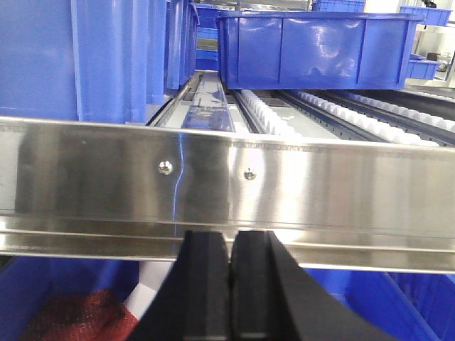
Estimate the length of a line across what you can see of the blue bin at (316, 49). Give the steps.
Physical size ≈ 47.7 cm
Opposite edges: (217, 49), (411, 50)
Size in pixels = √((411 − 217)² + (50 − 49)²) = 194 px
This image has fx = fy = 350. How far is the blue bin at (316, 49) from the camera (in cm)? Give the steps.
Depth = focal length × physical size / size in pixels = 350 × 47.7 / 194 = 86.1 cm
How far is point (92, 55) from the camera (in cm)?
23.4
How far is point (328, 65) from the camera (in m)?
0.88
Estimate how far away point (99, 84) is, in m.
0.25
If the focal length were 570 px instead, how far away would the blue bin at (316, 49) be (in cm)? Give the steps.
Depth = focal length × physical size / size in pixels = 570 × 47.7 / 194 = 140.1 cm
